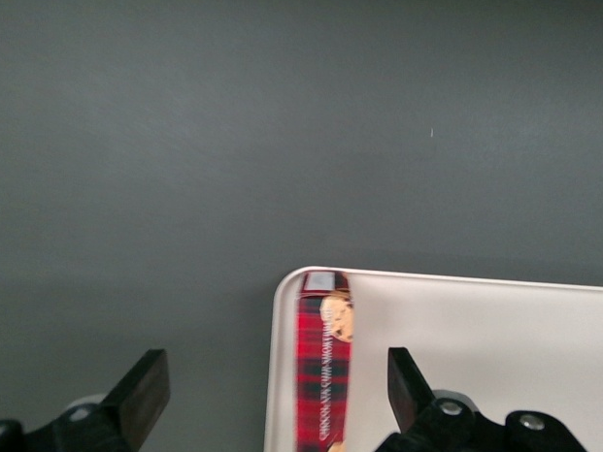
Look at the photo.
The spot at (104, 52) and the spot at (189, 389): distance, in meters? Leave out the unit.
0.305

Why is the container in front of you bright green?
It isn't green; the container is white.

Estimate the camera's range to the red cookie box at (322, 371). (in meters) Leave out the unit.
0.246

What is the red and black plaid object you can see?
A package with cookies pictured on it

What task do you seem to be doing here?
I seem to be putting a packaged item into a container or taking it out.

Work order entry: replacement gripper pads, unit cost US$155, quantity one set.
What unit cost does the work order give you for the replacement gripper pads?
US$155

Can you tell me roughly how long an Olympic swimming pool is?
50 metres

